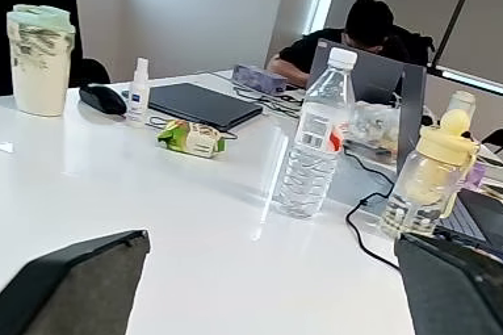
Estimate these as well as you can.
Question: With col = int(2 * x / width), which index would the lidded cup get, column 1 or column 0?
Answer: Column 0

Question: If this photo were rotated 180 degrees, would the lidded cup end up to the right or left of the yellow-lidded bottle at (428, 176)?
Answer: Right

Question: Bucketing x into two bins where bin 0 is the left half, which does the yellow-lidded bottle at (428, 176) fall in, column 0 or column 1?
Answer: Column 1

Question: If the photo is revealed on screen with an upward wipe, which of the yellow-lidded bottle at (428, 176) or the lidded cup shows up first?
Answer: The yellow-lidded bottle

